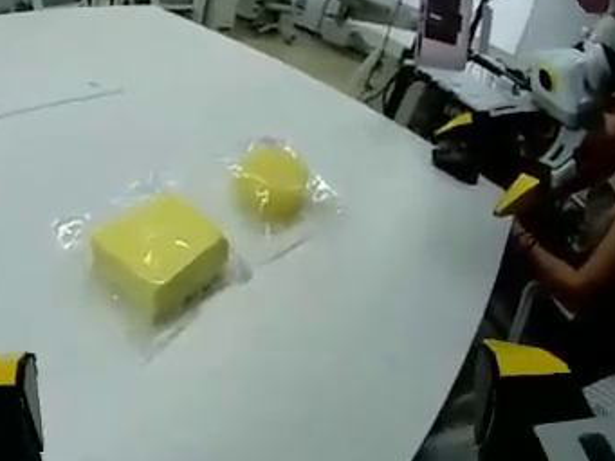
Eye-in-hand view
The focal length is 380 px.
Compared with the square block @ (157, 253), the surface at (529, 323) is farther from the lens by 54 cm.
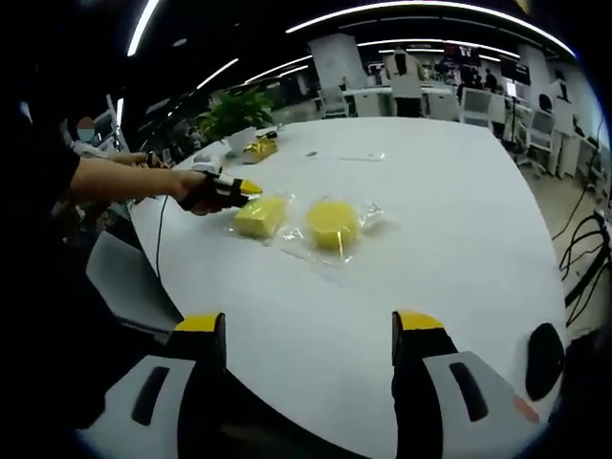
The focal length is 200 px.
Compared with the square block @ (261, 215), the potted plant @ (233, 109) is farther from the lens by 39 cm.
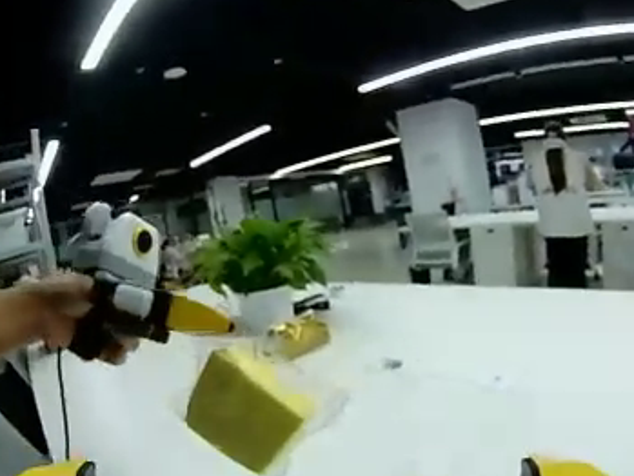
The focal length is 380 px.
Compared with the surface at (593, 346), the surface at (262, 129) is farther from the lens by 473 cm.
